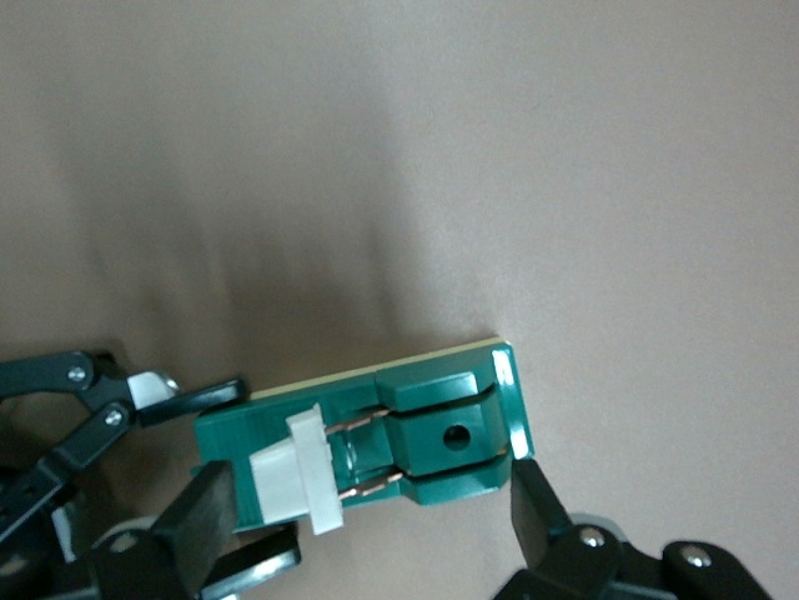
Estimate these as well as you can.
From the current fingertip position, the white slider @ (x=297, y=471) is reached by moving 2.2 cm left, 0.8 cm up and 1.1 cm back.
